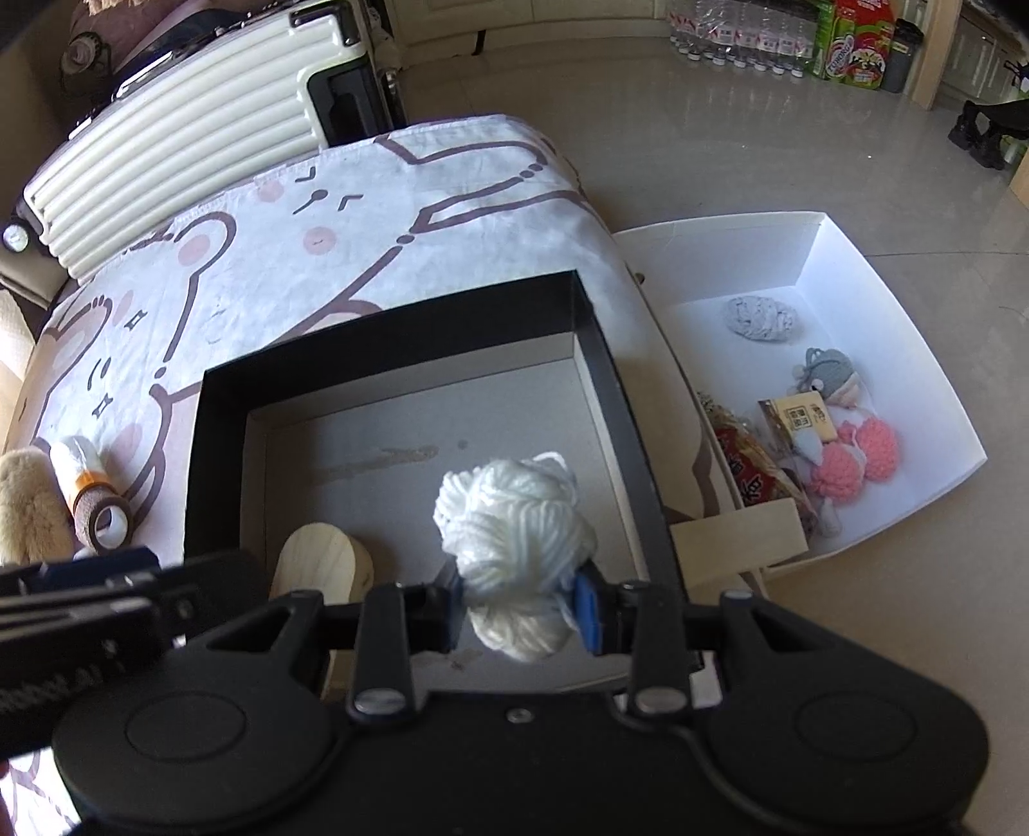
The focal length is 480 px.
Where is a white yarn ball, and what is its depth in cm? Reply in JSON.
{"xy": [509, 521], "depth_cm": 12.6}
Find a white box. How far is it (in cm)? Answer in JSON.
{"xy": [798, 259], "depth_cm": 45.5}
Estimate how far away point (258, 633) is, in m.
0.072
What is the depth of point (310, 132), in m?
0.397
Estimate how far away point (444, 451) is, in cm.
25.1
